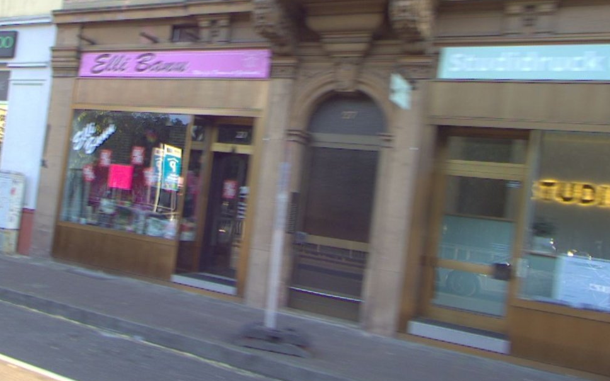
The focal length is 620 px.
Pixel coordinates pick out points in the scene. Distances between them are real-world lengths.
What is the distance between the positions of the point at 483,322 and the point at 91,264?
6.32 meters

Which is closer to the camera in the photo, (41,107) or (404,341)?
(404,341)

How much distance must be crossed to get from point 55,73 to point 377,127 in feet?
20.1

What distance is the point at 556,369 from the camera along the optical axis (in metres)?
7.82

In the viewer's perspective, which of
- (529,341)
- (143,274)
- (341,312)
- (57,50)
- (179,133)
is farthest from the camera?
(179,133)

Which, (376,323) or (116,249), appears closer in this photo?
(376,323)

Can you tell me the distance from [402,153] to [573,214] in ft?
13.2

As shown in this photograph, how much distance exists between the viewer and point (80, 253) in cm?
1061

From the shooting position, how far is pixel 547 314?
7922 millimetres

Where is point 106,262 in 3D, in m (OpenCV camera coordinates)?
(-3.43, 1.19, 10.35)

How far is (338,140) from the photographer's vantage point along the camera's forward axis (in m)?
9.40

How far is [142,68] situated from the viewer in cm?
1042

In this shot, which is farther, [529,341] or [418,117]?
[418,117]

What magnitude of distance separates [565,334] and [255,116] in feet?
16.2

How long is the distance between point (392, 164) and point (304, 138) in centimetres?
148

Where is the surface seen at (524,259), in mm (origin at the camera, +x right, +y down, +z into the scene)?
(2642, 827, 8175)

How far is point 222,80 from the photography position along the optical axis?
977cm

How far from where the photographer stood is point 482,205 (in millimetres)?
12483

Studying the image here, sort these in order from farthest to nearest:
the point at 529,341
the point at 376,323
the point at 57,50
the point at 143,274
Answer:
1. the point at 57,50
2. the point at 143,274
3. the point at 376,323
4. the point at 529,341

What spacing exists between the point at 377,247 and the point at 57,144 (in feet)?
20.4

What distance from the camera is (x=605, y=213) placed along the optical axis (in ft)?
35.9

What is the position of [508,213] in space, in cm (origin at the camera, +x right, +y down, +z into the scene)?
(345, 40, 1146)

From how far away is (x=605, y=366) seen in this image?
7669mm
